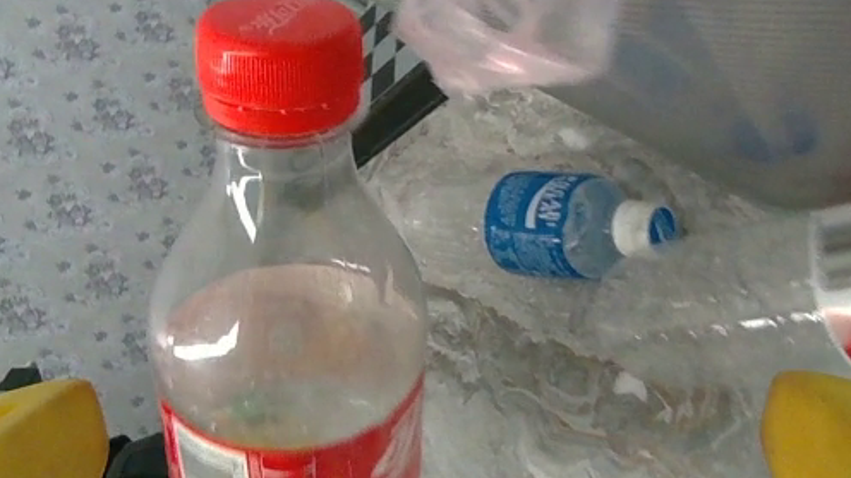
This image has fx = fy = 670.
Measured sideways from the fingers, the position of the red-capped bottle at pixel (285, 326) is 2.9 cm to the left.
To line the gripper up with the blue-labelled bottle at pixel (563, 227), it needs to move 7.6 cm to the right.
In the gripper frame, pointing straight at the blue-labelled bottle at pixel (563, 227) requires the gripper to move down.
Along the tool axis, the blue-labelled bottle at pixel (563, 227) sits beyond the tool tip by 25.3 cm.
